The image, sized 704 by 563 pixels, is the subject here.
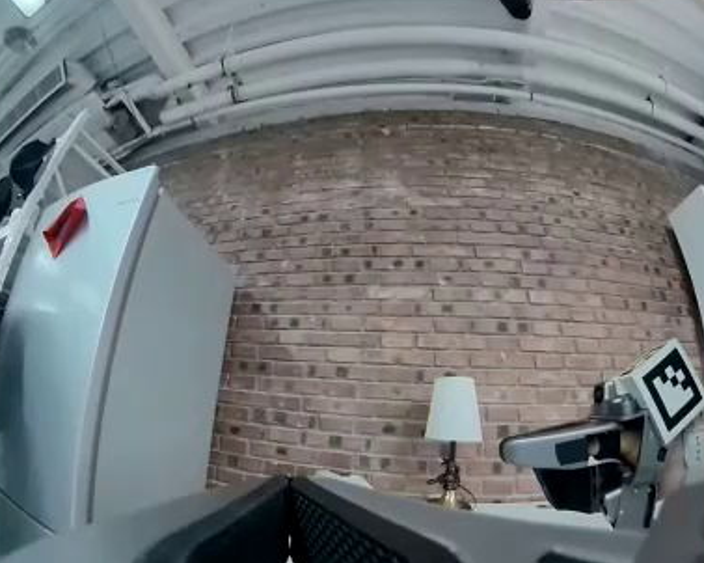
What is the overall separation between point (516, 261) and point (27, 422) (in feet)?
5.125

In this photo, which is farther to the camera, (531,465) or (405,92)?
(405,92)

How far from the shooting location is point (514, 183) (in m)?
1.255

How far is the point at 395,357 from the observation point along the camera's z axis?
93.3 centimetres

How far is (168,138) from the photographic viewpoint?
1.619 meters

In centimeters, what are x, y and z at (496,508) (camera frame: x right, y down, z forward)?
(47.7, 63.7, 66.2)

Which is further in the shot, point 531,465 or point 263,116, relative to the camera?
point 263,116

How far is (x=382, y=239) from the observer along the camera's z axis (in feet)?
3.736

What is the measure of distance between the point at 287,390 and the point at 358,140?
122.5 cm

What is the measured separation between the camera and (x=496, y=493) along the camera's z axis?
0.723 meters

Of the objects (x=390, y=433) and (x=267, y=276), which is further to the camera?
(x=267, y=276)

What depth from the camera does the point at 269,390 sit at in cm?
88.8

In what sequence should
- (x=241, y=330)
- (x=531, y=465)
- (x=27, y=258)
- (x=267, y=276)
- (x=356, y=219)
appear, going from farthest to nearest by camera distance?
(x=356, y=219) → (x=267, y=276) → (x=241, y=330) → (x=27, y=258) → (x=531, y=465)

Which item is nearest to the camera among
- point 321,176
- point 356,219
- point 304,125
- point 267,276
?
point 267,276

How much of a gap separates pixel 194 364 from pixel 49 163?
89.5cm

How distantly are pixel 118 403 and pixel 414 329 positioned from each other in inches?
35.23

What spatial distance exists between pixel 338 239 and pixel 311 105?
2.992ft

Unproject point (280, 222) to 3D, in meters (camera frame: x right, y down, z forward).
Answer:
(-0.302, -0.262, 1.206)

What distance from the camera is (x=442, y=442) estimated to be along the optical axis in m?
0.802

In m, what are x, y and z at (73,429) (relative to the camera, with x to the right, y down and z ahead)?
(-0.482, 0.244, 0.291)

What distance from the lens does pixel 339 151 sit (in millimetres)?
1383

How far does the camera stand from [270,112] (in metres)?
1.528

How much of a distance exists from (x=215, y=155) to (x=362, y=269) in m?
1.131
